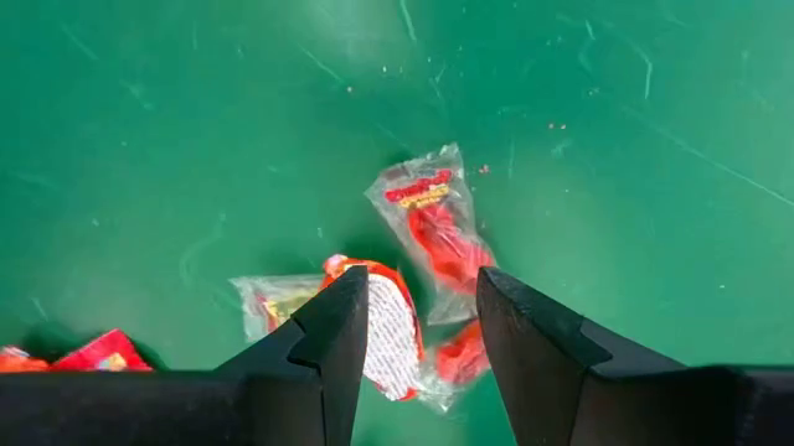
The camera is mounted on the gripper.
<question>The orange-white wrapper @ (x=391, y=323), relative to the gripper: left side or right side?</question>
<answer>Left</answer>
<question>how far do the fingers have to go forward to get to the orange-white wrapper @ (x=391, y=323)
[millimetres]</question>
<answer>Approximately 41 mm</answer>
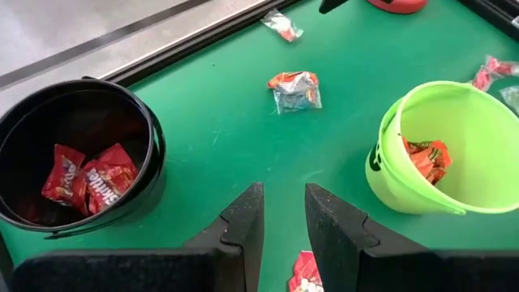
<question>The black bowl @ (x=53, y=113), relative to the gripper: left side or right side?</question>
<answer>Left</answer>
<question>how far do the fingers have to go forward to get to the black bowl @ (x=53, y=113)
[millimetres]</question>
<answer>Approximately 171 mm</answer>
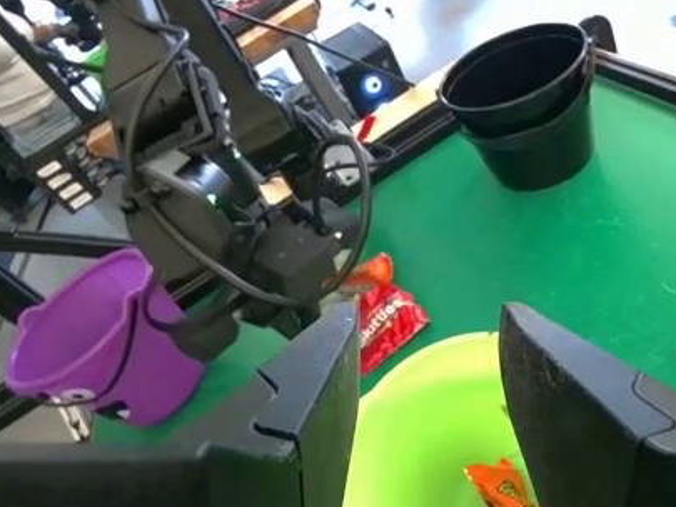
<question>The orange candy @ (x=503, y=496), relative to the gripper: left side or right side?</question>
<answer>Right</answer>
<question>how far do the fingers have to go forward to get to the orange candy @ (x=503, y=496)
[millimetres]</question>
<answer>Approximately 171 mm</answer>
